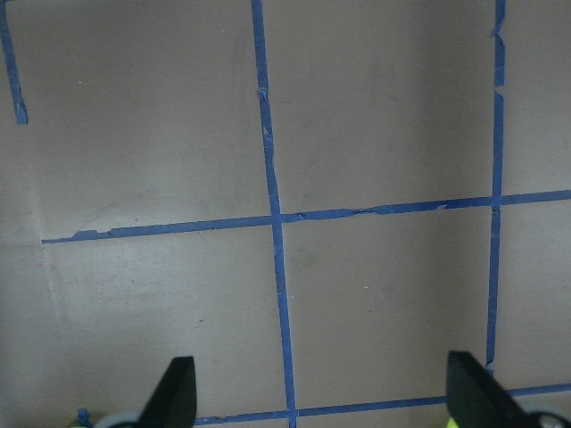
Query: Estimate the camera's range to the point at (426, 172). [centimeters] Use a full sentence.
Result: Relative to the camera, the point at (426, 172) sits at a depth of 43.6 cm.
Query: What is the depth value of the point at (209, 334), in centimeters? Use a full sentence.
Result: The distance from the camera to the point at (209, 334) is 46.9 cm.
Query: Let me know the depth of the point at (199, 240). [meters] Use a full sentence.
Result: The point at (199, 240) sits 0.444 m from the camera.
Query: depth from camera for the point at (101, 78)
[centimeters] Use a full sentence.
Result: Measured from the camera, the point at (101, 78) is 40.6 cm away.
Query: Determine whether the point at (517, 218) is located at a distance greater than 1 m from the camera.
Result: No
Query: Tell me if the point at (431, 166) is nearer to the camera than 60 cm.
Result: Yes
